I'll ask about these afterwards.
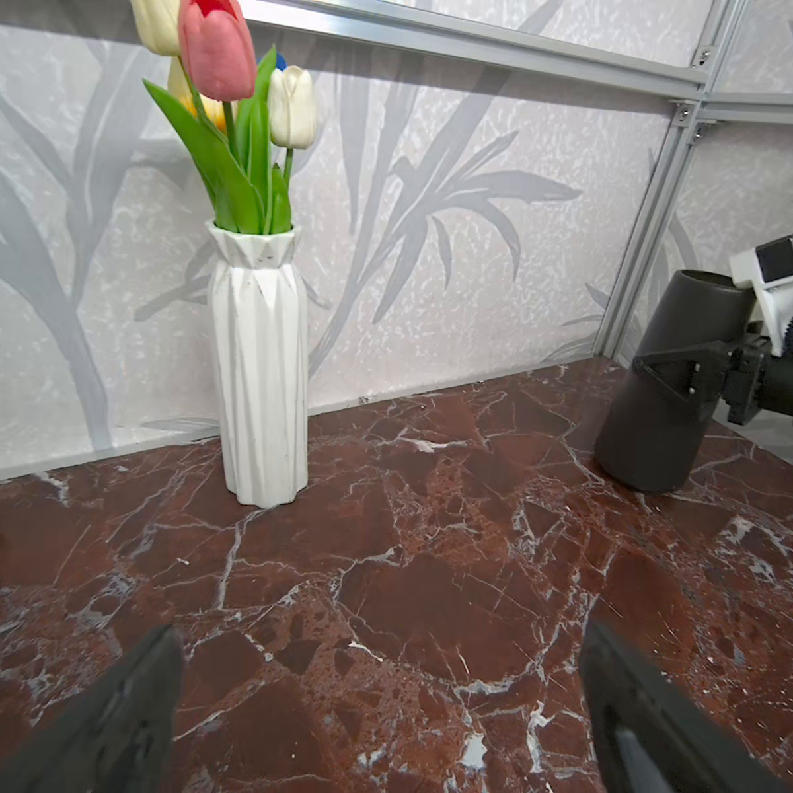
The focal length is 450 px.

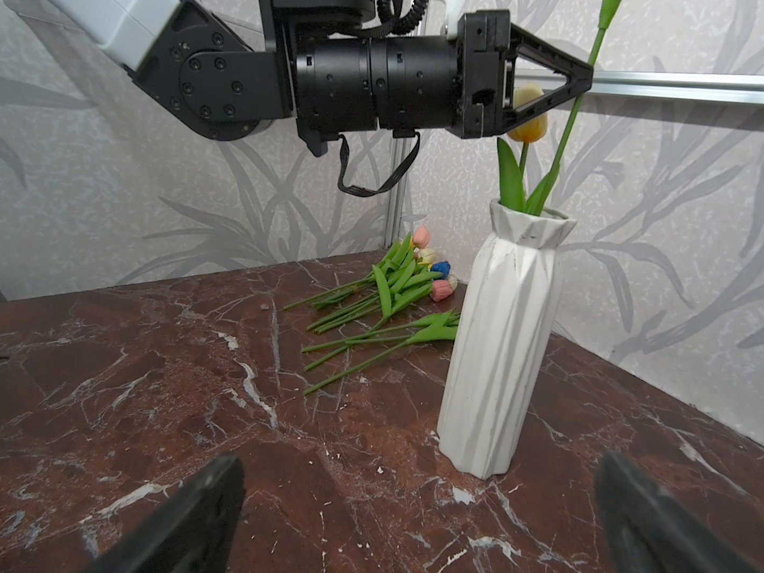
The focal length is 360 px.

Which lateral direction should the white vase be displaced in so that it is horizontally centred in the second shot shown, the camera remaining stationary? Left
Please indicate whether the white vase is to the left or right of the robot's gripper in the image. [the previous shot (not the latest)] Left
